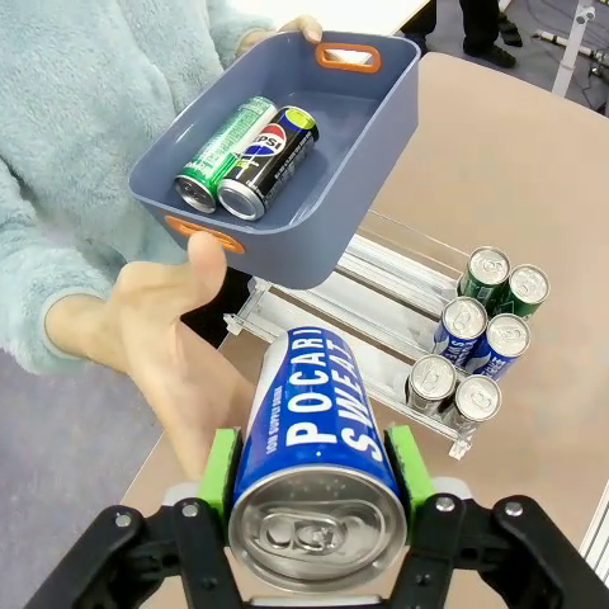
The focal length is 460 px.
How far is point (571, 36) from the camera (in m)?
1.31
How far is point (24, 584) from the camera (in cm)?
129.2
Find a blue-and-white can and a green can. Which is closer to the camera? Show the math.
Blue-and-white can: pixel (462, 324), depth ~ 49.2 cm
Green can: pixel (201, 176), depth ~ 42.4 cm
Comparison: 42.4 < 49.2
Closer to the camera: green can
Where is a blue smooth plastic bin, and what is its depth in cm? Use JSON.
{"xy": [321, 85], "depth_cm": 52.6}
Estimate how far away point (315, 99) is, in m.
0.53
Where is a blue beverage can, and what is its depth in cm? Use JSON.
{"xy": [508, 336], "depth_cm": 47.8}
